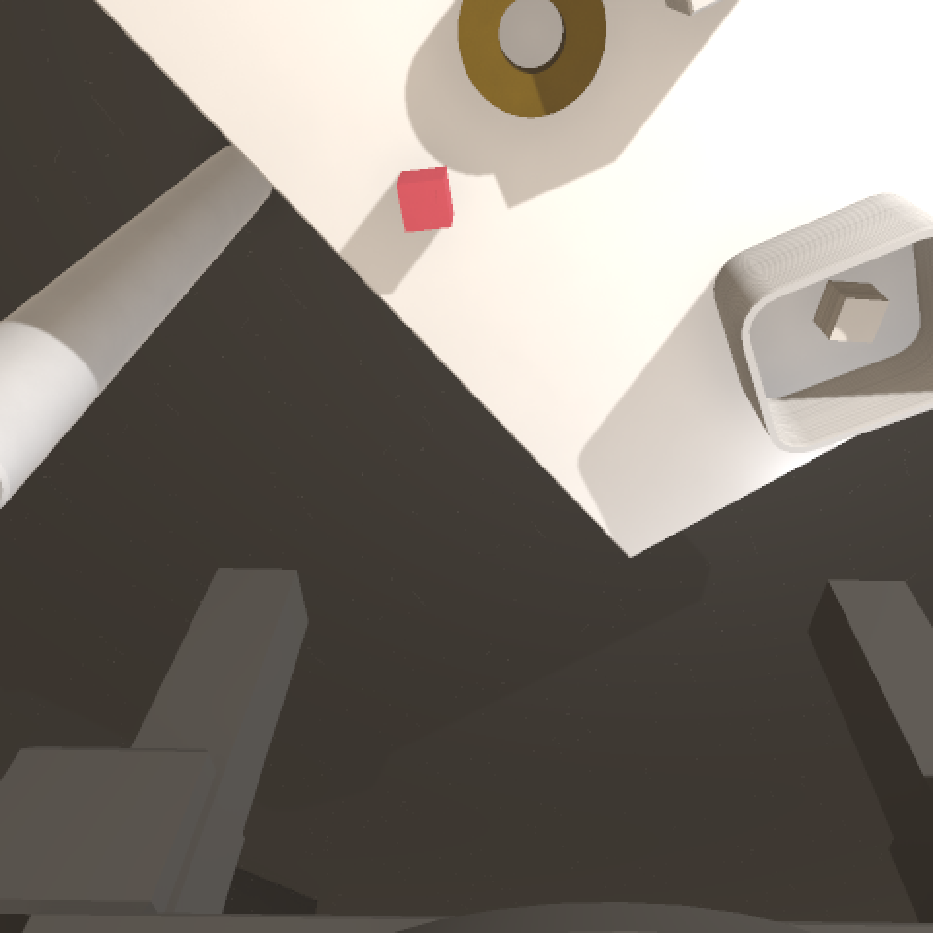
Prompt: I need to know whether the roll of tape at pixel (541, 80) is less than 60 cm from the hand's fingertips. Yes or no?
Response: yes

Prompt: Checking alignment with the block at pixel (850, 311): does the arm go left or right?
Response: right

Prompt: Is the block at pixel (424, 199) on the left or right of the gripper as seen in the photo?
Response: left

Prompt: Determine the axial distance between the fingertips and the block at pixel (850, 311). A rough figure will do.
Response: 30 cm

